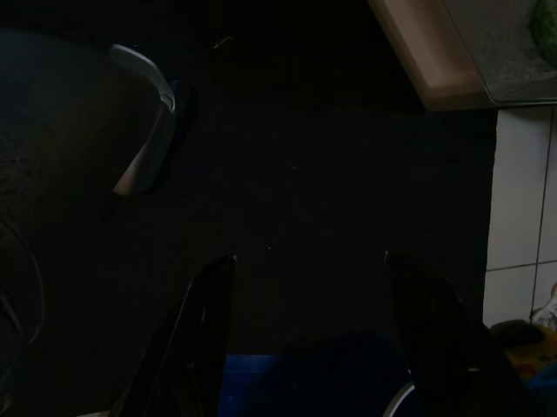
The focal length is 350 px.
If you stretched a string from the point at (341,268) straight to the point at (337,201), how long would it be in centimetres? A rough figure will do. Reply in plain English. Straight line: 13 cm.
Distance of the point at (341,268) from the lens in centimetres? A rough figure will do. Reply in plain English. Depth: 67 cm.
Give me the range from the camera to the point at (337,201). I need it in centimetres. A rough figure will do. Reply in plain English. The point at (337,201) sits about 64 cm away.
